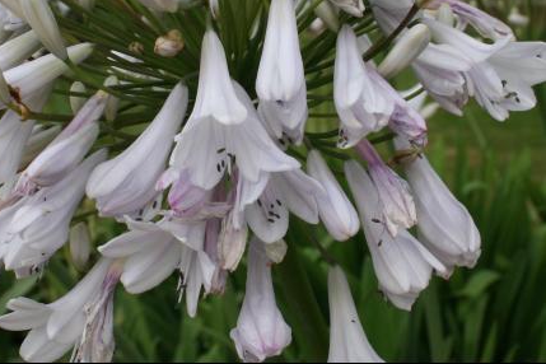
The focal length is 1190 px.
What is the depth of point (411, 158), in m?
0.347
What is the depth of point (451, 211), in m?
0.341
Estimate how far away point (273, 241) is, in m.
0.323
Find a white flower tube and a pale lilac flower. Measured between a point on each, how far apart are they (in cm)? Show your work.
White flower tube: at (388, 250), depth ≈ 33.6 cm
Pale lilac flower: at (283, 69), depth ≈ 32.0 cm
Offset across the image ≈ 5.9 cm
Depth offset = 33.6 - 32.0 = 1.6 cm
Straight-line distance = √(offset across the image² + depth offset²) = √(5.9² + 1.6²) = 6.1 cm
